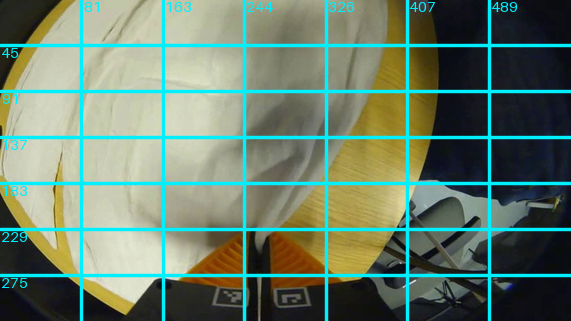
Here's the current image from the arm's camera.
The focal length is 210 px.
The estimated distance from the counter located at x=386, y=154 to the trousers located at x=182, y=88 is 16.2 cm.
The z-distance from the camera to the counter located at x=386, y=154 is 14.7 cm.
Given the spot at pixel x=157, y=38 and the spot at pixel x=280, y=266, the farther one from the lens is the spot at pixel x=157, y=38.
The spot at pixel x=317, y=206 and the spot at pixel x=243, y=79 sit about 11.5 cm from each other.
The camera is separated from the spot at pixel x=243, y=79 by 13.4 cm.
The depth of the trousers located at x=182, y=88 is 13.2 cm.
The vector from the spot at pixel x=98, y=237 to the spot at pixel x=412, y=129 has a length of 31.7 cm.
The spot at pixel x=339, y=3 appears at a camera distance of 13.0 cm.
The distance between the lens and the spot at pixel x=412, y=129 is 14.7 cm.
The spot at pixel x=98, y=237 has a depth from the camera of 13.9 cm.
